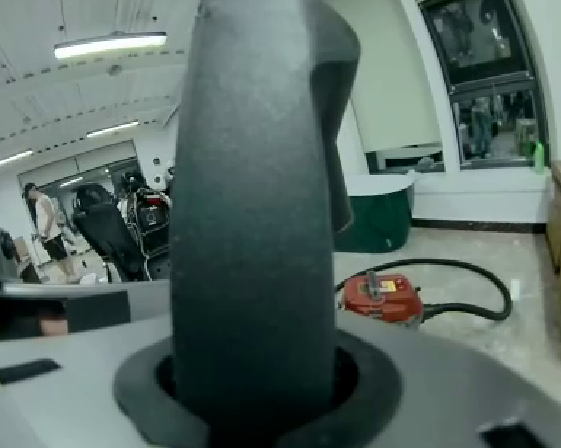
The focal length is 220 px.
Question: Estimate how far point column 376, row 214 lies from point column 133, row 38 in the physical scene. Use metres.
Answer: It comes to 2.69 m.

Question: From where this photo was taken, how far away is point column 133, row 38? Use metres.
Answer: It's roughly 1.37 m from the lens.

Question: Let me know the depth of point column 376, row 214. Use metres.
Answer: Roughly 1.56 m from the viewpoint.

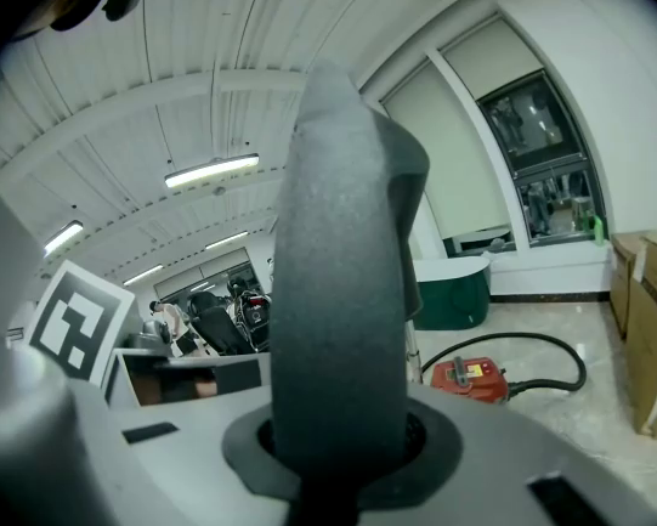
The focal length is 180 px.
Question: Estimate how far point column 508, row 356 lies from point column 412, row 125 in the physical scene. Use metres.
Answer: It comes to 2.29 m.

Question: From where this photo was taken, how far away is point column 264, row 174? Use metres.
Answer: It's roughly 3.02 m from the lens.

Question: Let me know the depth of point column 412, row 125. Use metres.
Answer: Roughly 1.64 m from the viewpoint.

